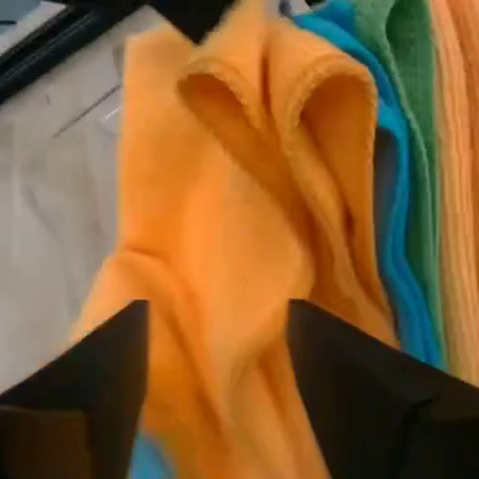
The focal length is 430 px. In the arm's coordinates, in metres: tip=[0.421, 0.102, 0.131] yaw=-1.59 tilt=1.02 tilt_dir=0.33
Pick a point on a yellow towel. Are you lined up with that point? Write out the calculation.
Yellow towel: at (461, 300)
Spot straight below the gripper: (252, 337)
Offset right in the picture ≈ 0.055 m
Offset up in the picture ≈ 0.007 m
Picture right, in the arm's axes = (cos(yaw), sin(yaw)) = (cos(-1.59), sin(-1.59)) = (-0.019, -1.000)
Picture up, in the arm's axes = (-sin(yaw), cos(yaw)) = (1.000, -0.019)
Move = offset right · picture right + offset up · picture up = 0.055 · (-0.019, -1.000) + 0.007 · (1.000, -0.019) = (0.006, -0.055) m
Target = tip + move = (0.421, 0.102) + (0.006, -0.055) = (0.427, 0.047) m
Distance to move = √(0.006² + (-0.055)²) = 0.055 m
Lined up (within 0.02 m)? 0.055 ≥ 0.02, so no
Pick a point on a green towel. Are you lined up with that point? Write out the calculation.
Green towel: at (414, 64)
Spot straight below the gripper: (252, 337)
Offset right in the picture ≈ 0.060 m
Offset up in the picture ≈ 0.058 m
Picture right, in the arm's axes = (cos(yaw), sin(yaw)) = (cos(-1.59), sin(-1.59)) = (-0.019, -1.000)
Picture up, in the arm's axes = (-sin(yaw), cos(yaw)) = (1.000, -0.019)
Move = offset right · picture right + offset up · picture up = 0.060 · (-0.019, -1.000) + 0.058 · (1.000, -0.019) = (0.057, -0.061) m
Target = tip + move = (0.421, 0.102) + (0.057, -0.061) = (0.478, 0.041) m
Distance to move = √(0.057² + (-0.061)²) = 0.083 m
Lined up (within 0.02 m)? 0.083 ≥ 0.02, so no
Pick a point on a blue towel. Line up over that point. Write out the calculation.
Blue towel: at (390, 174)
Spot straight below the gripper: (252, 337)
Offset right in the picture ≈ 0.046 m
Offset up in the picture ≈ 0.035 m
Picture right, in the arm's axes = (cos(yaw), sin(yaw)) = (cos(-1.59), sin(-1.59)) = (-0.019, -1.000)
Picture up, in the arm's axes = (-sin(yaw), cos(yaw)) = (1.000, -0.019)
Move = offset right · picture right + offset up · picture up = 0.046 · (-0.019, -1.000) + 0.035 · (1.000, -0.019) = (0.034, -0.047) m
Target = tip + move = (0.421, 0.102) + (0.034, -0.047) = (0.455, 0.055) m
Distance to move = √(0.034² + (-0.047)²) = 0.058 m
Lined up already (within 0.02 m)? 0.058 ≥ 0.02, so no
